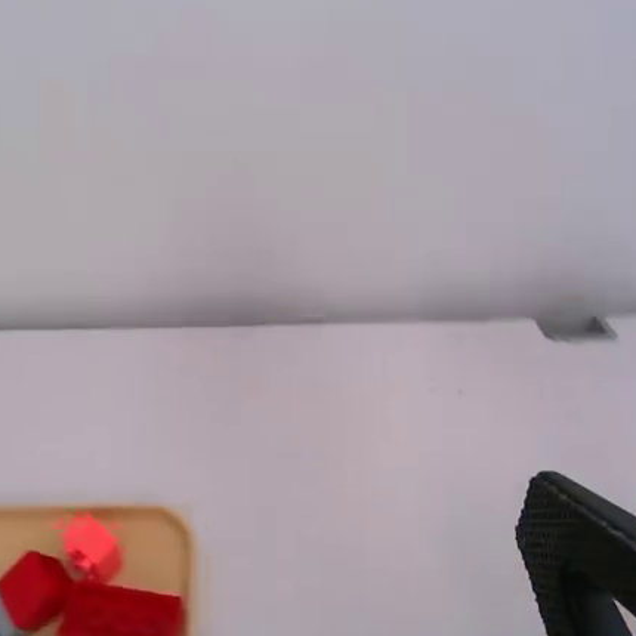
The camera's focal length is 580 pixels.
- I need the offset from my fingertips to the red block at [123, 616] along my own left/right, up/down and forward/back axes. Give it in m. Digits only. Positive means right and down and forward.
= (-0.067, 0.228, 0.140)
